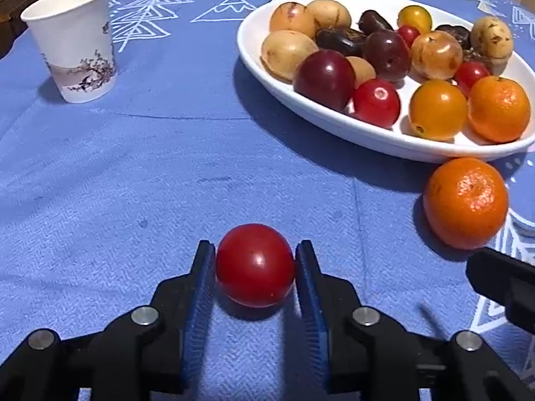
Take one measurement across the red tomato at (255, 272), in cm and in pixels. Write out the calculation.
Physical size ~ 3.1 cm
Opposite edges: (255, 223), (255, 308)
Size in the image = 308 - 223 = 85 px
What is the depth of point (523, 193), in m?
0.17
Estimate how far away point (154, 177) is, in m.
0.19
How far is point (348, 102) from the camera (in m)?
0.19
